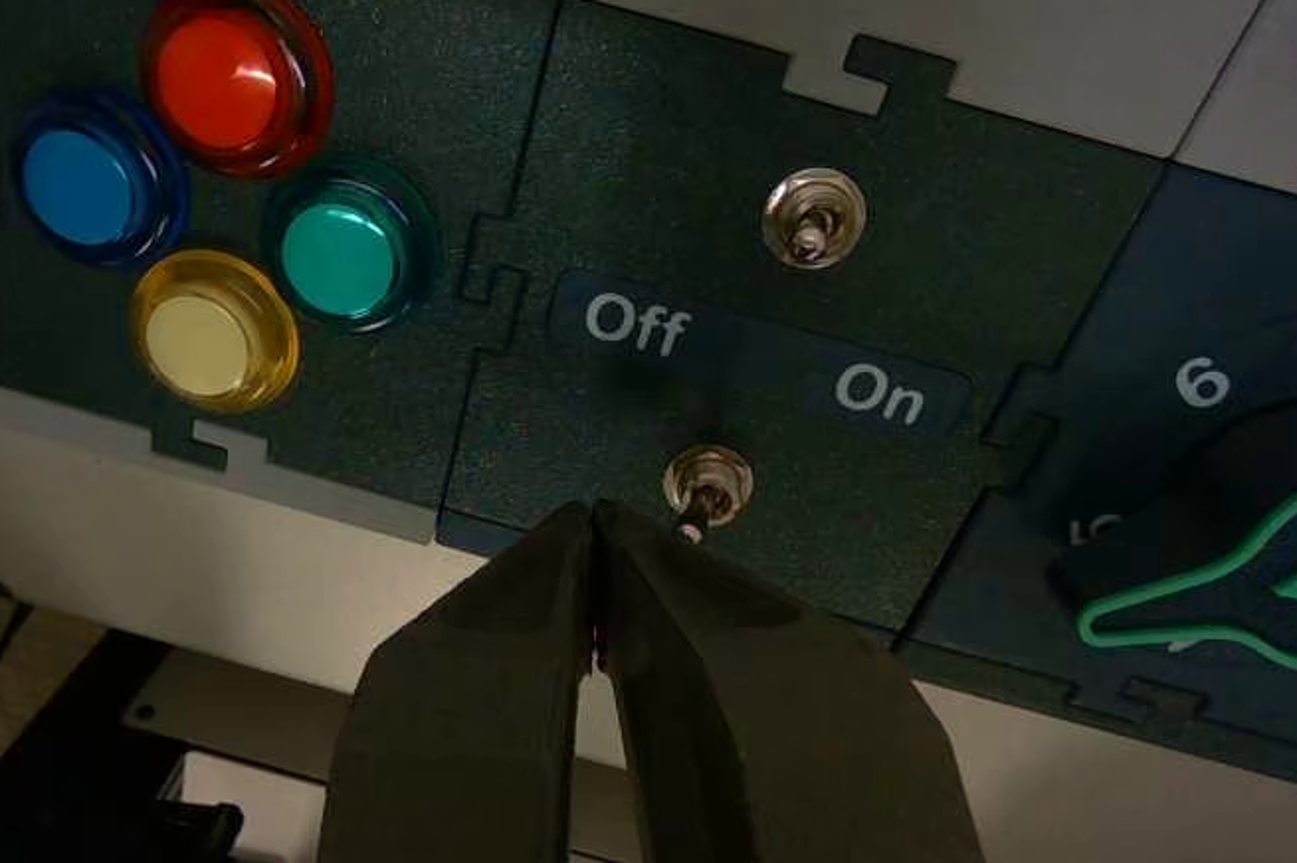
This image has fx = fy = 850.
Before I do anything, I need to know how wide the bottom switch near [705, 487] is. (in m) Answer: 0.017 metres
